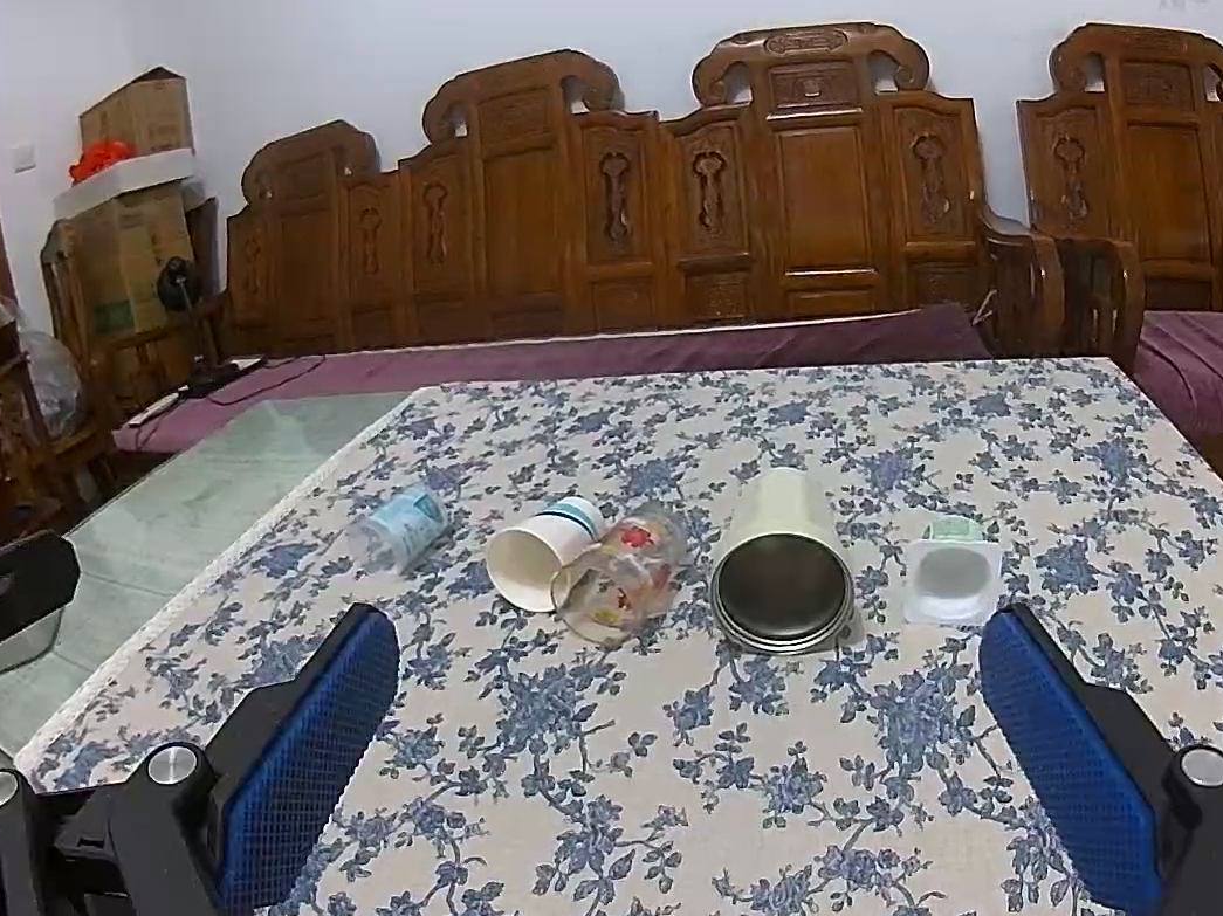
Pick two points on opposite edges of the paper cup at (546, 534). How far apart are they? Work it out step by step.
Actual size: about 9.5 cm
Opposite edges: (506, 598), (572, 496)
Size in the image = sqrt((572 - 506)^2 + (598 - 496)^2) = 121 px
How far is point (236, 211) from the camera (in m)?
1.902
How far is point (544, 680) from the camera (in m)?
0.448
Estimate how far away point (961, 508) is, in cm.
57.8
